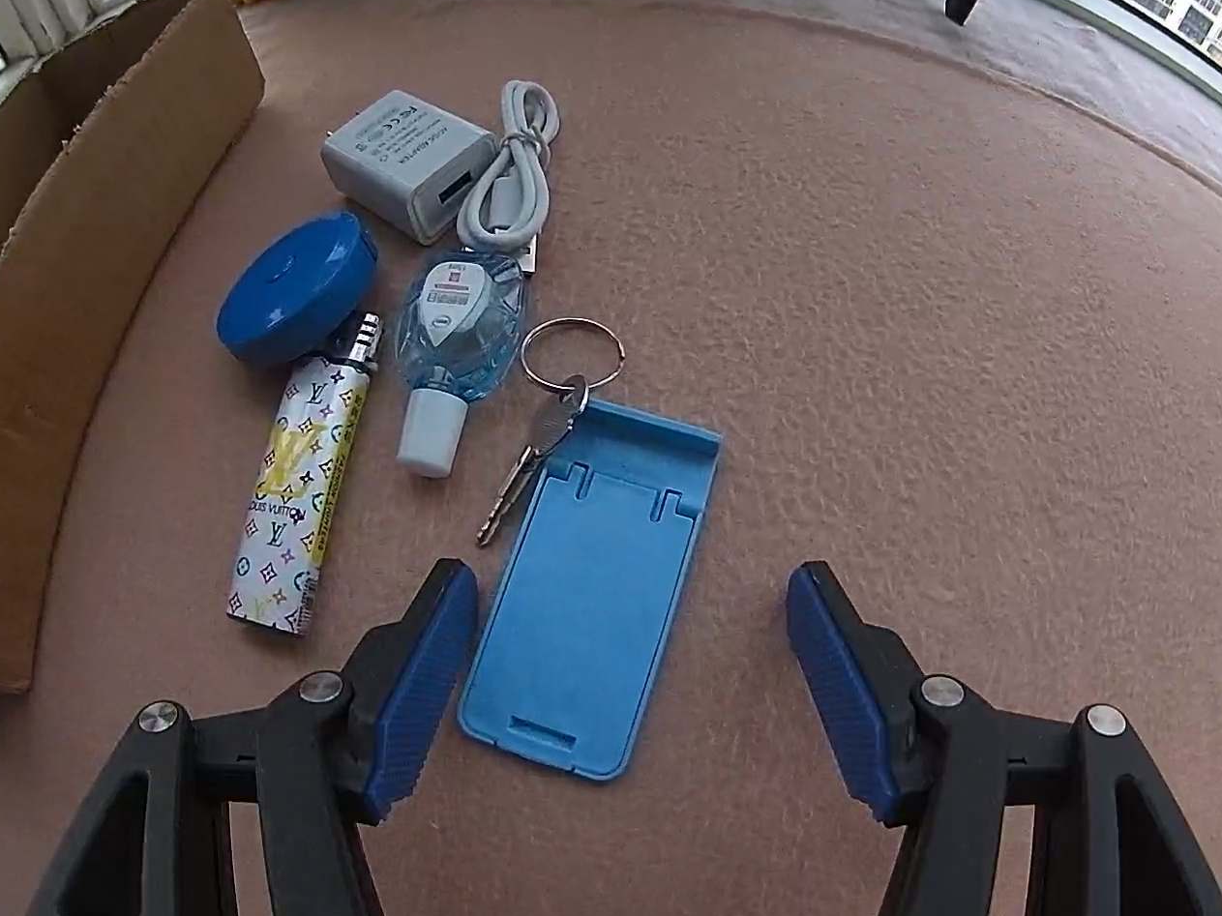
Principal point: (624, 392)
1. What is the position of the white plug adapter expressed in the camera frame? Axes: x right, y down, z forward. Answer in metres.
-0.063, -0.072, 0.147
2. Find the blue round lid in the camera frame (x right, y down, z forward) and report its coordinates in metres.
-0.079, -0.033, 0.129
